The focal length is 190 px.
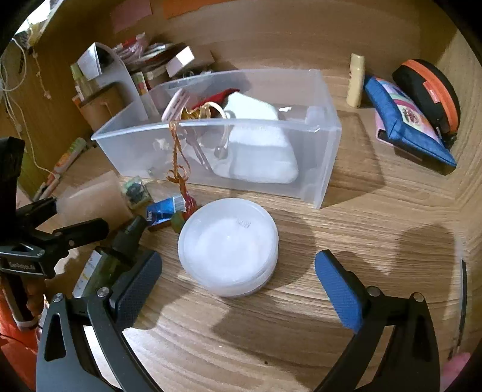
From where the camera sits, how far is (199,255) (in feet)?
0.357

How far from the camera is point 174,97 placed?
0.721ft

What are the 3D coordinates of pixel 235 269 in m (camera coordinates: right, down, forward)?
(-0.002, 0.038, 0.100)

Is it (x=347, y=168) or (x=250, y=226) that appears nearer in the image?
(x=250, y=226)

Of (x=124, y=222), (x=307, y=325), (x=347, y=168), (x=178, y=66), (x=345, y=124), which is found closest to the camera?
(x=307, y=325)

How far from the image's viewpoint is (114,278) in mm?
101

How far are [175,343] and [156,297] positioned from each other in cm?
4.0

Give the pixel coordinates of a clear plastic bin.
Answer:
(211, 124)

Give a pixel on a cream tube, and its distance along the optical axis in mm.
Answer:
(355,80), 216 mm

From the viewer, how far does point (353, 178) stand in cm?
16.3

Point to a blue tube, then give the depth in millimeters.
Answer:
(164, 209), 165 millimeters

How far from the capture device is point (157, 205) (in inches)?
6.70

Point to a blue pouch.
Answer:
(407,118)

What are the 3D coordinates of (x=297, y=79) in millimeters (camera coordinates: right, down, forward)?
(78, -158, 196)

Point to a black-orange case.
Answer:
(428, 90)

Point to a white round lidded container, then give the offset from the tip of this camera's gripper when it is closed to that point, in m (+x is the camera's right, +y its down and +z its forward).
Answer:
(228,247), offset (-0.007, -0.009, -0.020)

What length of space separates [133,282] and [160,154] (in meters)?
0.125

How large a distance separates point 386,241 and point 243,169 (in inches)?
5.43

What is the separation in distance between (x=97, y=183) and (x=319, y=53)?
389 mm

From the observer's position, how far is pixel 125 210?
144 mm

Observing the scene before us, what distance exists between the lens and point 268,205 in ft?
0.524

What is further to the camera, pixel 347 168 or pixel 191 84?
pixel 191 84

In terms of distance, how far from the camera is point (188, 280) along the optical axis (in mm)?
127
